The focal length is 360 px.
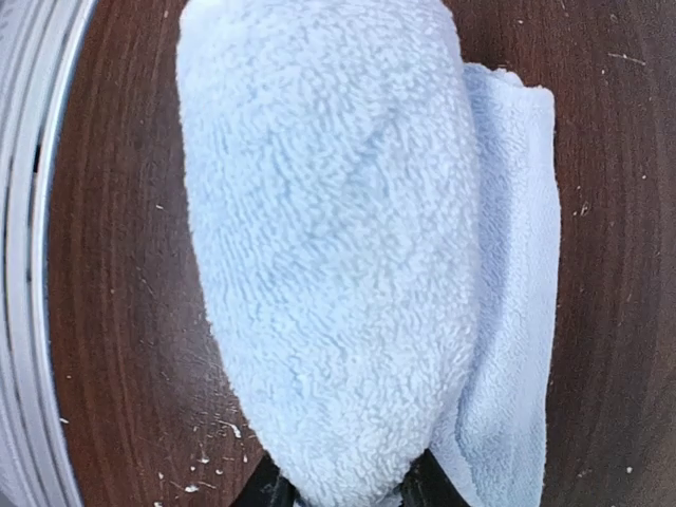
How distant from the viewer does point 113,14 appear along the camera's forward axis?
0.123 m

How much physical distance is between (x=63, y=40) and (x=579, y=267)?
0.259 m

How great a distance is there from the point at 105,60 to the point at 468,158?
0.534 ft

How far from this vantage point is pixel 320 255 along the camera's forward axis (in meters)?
0.058

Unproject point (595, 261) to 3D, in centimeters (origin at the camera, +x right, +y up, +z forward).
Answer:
(8.0, -0.3, 9.5)

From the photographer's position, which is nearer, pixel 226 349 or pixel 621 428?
pixel 226 349

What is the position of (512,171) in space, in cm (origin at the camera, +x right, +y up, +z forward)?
(4.6, 2.1, 8.7)

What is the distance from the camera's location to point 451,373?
0.213 ft

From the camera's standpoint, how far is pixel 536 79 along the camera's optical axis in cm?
9.5

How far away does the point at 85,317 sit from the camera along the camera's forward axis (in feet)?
0.428

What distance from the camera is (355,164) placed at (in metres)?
0.056

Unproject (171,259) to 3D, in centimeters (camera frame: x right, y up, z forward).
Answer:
(-6.2, -0.3, 12.0)

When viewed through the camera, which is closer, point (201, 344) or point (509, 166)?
point (509, 166)

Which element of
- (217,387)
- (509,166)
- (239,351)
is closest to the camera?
(239,351)

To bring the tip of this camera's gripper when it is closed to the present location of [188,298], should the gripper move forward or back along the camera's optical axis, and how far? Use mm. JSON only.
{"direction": "forward", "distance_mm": 27}

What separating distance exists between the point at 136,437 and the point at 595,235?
0.199 m

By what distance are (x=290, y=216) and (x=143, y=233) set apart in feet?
0.309

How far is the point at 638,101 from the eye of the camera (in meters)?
0.088

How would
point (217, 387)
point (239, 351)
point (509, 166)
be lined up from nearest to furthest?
point (239, 351) < point (509, 166) < point (217, 387)

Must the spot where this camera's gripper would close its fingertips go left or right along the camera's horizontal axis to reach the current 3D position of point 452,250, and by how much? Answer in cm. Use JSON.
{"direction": "right", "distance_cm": 1.8}

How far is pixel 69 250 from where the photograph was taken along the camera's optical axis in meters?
0.131

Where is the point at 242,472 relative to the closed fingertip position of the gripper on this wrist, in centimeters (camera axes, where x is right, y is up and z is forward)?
(-4.2, -3.3, 2.8)

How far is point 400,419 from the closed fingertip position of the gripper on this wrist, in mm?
41

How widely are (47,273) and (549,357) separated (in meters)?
0.216

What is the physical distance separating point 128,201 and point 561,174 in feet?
0.507

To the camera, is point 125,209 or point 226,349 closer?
point 226,349

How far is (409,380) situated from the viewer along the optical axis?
61 mm
